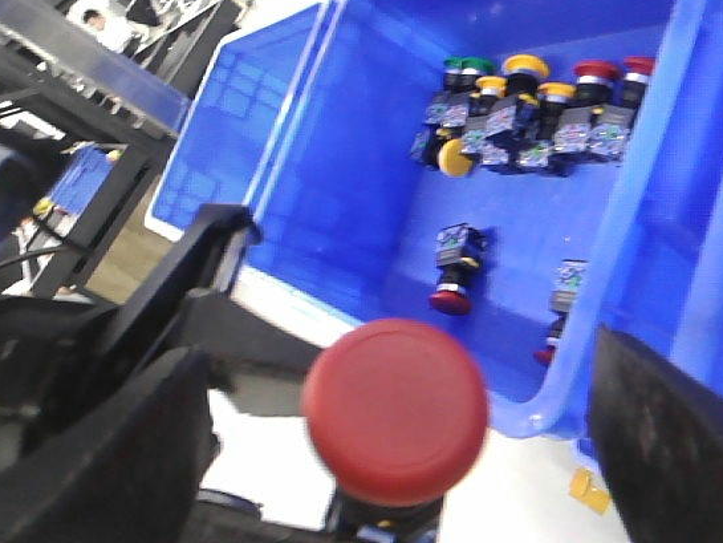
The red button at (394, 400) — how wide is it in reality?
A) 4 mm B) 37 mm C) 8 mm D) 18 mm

B)

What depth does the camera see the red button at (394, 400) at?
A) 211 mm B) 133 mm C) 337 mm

B)

